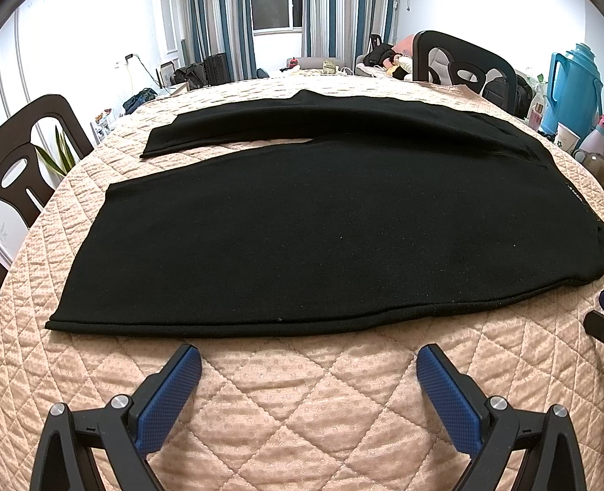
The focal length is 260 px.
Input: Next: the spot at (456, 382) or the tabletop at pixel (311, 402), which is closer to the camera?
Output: the spot at (456, 382)
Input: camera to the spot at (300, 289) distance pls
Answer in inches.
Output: 4.8 in
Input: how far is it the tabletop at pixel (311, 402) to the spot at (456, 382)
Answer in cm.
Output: 5.9 cm
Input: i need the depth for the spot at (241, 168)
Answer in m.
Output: 0.197 m
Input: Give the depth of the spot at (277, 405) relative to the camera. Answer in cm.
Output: 9.3 cm
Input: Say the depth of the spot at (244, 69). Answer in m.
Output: 3.131 m
